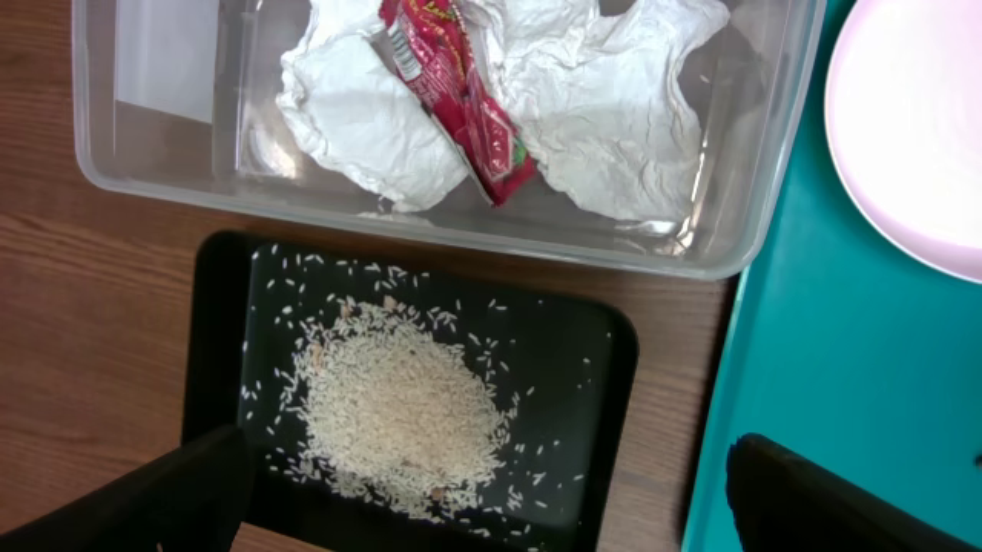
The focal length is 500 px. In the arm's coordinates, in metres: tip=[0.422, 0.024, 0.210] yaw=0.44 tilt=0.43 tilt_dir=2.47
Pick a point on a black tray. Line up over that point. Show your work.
Black tray: pixel (563, 330)
Going straight down, the gripper lands at: (560, 307)
Offset right in the image ≈ 0.002 m
Offset up in the image ≈ -0.014 m
Image right, in the arm's axes = (cos(yaw), sin(yaw)) = (cos(0.44), sin(0.44)) = (0.905, 0.426)
Image up, in the arm's axes = (-sin(yaw), cos(yaw)) = (-0.426, 0.905)
Move = offset right · image right + offset up · image up = 0.002 · (0.905, 0.426) + (-0.014) · (-0.426, 0.905) = (0.008, -0.012) m
Target = tip + move = (0.422, 0.024) + (0.008, -0.012) = (0.430, 0.012) m
Length of the move = √(0.008² + (-0.012)²) = 0.014 m
Lined up before the move (within 0.02 m)? 0.014 < 0.02, so yes
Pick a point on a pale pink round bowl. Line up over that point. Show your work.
Pale pink round bowl: pixel (906, 69)
Going straight down, the gripper lands at: (560, 307)
Offset right in the image ≈ 0.170 m
Offset up in the image ≈ 0.127 m
Image right, in the arm's axes = (cos(yaw), sin(yaw)) = (cos(0.44), sin(0.44)) = (0.905, 0.426)
Image up, in the arm's axes = (-sin(yaw), cos(yaw)) = (-0.426, 0.905)
Move = offset right · image right + offset up · image up = 0.170 · (0.905, 0.426) + 0.127 · (-0.426, 0.905) = (0.100, 0.187) m
Target = tip + move = (0.422, 0.024) + (0.100, 0.187) = (0.522, 0.211) m
Length of the move = √(0.100² + 0.187²) = 0.212 m
Lined up before the move (within 0.02 m)? 0.212 ≥ 0.02, so no
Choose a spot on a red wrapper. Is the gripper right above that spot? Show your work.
Red wrapper: pixel (431, 45)
Going straight down, the gripper lands at: (560, 307)
Offset right in the image ≈ -0.070 m
Offset up in the image ≈ 0.146 m
Image right, in the arm's axes = (cos(yaw), sin(yaw)) = (cos(0.44), sin(0.44)) = (0.905, 0.426)
Image up, in the arm's axes = (-sin(yaw), cos(yaw)) = (-0.426, 0.905)
Move = offset right · image right + offset up · image up = -0.070 · (0.905, 0.426) + 0.146 · (-0.426, 0.905) = (-0.126, 0.102) m
Target = tip + move = (0.422, 0.024) + (-0.126, 0.102) = (0.296, 0.126) m
Length of the move = √((-0.126)² + 0.102²) = 0.162 m
Lined up (within 0.02 m)? 0.162 ≥ 0.02, so no
